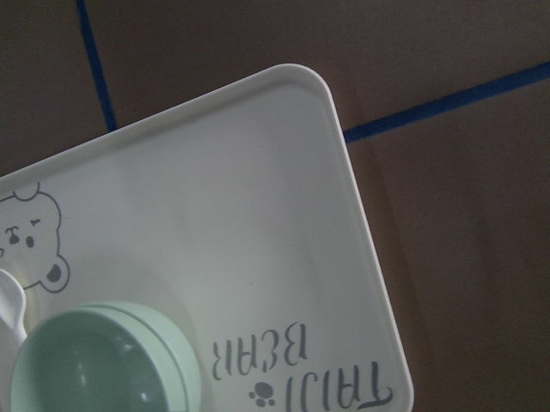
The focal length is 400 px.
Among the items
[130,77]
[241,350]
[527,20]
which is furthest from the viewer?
[130,77]

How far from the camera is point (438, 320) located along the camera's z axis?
0.271 m

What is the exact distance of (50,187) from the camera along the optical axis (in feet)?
1.145

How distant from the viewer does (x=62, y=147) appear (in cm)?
34.6

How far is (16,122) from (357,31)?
0.306m

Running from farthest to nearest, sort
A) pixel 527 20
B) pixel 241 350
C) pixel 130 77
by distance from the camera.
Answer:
pixel 130 77 > pixel 241 350 > pixel 527 20

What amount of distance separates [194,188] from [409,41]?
18.9 centimetres

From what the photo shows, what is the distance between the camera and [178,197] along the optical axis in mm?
317

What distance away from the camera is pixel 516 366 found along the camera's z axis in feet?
0.851

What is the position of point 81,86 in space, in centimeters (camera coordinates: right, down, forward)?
(-16.7, -10.2, 34.0)

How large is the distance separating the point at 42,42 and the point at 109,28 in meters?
0.070

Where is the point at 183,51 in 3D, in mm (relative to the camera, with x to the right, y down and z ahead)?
(-73, -122, 315)

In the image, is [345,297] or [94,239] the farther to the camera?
[94,239]

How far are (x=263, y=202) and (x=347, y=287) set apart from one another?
0.285 ft

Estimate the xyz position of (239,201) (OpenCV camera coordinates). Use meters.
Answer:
(-0.028, -0.003, 0.304)

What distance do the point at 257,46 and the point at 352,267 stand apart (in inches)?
7.01

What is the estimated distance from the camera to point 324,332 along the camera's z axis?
28.9 cm

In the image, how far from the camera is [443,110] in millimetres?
267

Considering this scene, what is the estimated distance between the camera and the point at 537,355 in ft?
0.840

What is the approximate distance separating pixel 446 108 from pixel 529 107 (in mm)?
50

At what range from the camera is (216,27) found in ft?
1.007

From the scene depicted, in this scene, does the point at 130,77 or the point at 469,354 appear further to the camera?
the point at 130,77

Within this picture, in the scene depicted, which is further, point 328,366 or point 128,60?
point 128,60
